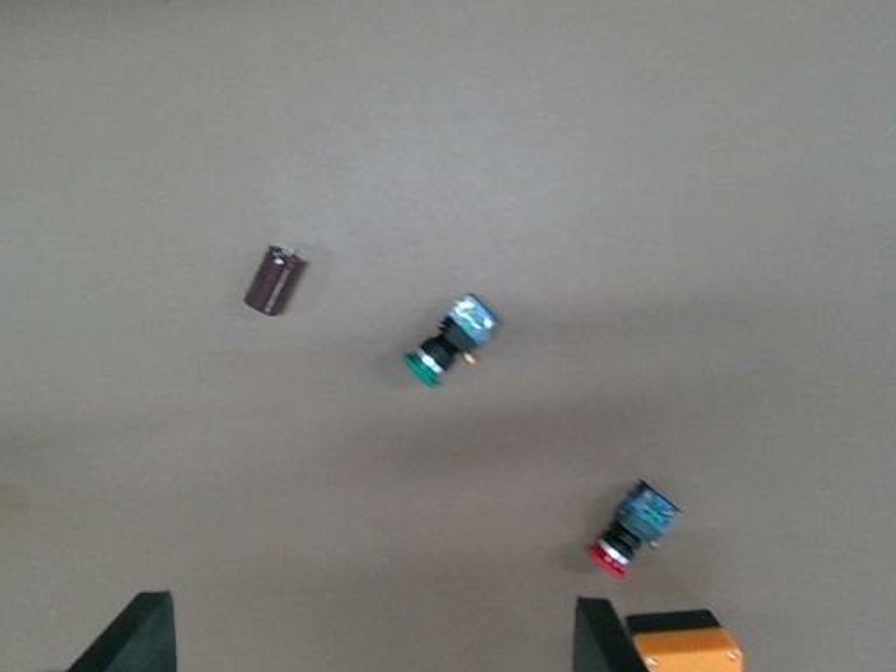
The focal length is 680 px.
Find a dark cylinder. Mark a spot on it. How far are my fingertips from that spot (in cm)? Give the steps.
Where the fingertips would meet: at (380, 611), depth ≈ 16.4 cm
Dark cylinder: at (282, 268), depth ≈ 54.1 cm
Forward = object depth − fingertip depth = 54.1 − 16.4 = 37.7 cm
Right of the fingertips ≈ -10.2 cm
Down from the fingertips ≈ -13.5 cm
Total distance = √(forward² + right² + down²) = √(37.7² + (-10.2)² + (-13.5)²) = 41.3 cm
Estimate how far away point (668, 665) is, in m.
0.54
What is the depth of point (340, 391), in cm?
58.1
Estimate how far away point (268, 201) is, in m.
0.56
